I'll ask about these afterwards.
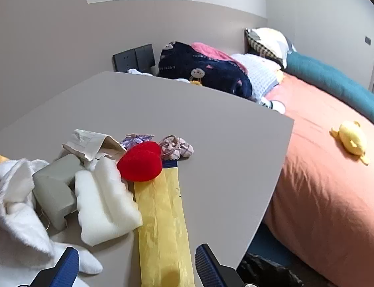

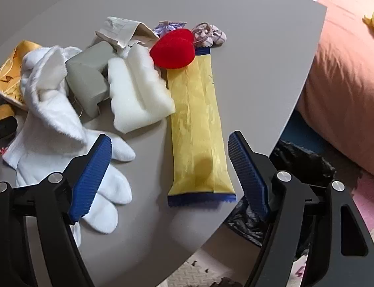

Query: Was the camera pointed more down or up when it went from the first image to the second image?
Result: down
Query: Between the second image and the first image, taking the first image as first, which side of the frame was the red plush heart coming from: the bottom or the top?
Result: the bottom
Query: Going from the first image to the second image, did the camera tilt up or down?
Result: down
